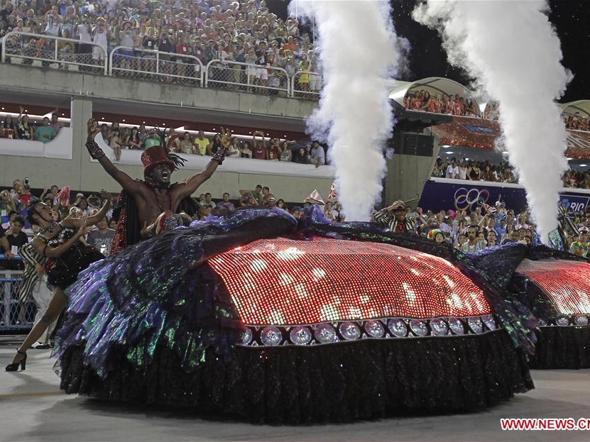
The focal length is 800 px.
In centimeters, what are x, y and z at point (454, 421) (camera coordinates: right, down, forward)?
(95, 119, 477)

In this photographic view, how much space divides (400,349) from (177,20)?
16.9 meters

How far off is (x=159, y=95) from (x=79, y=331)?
615 inches

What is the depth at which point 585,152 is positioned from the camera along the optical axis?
28823 millimetres

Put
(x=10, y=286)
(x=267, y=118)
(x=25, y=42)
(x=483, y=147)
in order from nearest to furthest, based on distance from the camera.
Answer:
(x=10, y=286) < (x=25, y=42) < (x=267, y=118) < (x=483, y=147)

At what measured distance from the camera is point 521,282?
771 centimetres

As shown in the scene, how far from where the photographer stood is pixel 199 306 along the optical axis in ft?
15.1

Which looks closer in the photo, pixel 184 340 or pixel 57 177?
pixel 184 340

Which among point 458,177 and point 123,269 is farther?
point 458,177

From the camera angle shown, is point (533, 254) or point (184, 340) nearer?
point (184, 340)

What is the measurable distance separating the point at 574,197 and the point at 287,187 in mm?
10751

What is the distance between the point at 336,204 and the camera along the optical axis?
47.4ft

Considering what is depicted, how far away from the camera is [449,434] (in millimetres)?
4379

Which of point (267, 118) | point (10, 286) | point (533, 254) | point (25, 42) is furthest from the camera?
point (267, 118)

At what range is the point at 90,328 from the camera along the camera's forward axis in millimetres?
5024

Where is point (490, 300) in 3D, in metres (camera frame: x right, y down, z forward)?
(1.33, 0.54, 5.46)

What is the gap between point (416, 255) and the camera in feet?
18.2

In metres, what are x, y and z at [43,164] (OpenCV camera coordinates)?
(-5.84, -1.30, 18.66)

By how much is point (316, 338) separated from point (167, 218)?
5.15 ft

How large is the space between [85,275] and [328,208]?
827cm

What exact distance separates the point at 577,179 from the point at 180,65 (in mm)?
14939

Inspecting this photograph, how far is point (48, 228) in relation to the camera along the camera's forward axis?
7278 millimetres

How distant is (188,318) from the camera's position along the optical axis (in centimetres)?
461
